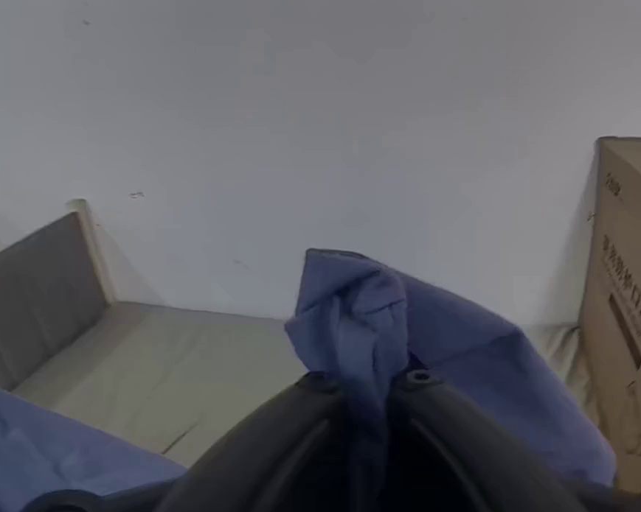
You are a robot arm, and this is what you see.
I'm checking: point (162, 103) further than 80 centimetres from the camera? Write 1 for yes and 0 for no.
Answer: 1
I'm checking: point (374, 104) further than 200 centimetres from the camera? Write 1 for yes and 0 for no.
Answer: 0
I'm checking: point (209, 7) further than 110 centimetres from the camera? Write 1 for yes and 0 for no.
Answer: 0
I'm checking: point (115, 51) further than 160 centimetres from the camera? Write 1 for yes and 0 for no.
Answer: 0
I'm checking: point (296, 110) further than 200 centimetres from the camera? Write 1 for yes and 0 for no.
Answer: 0
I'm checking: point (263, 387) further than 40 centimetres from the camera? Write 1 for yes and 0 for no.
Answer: 1
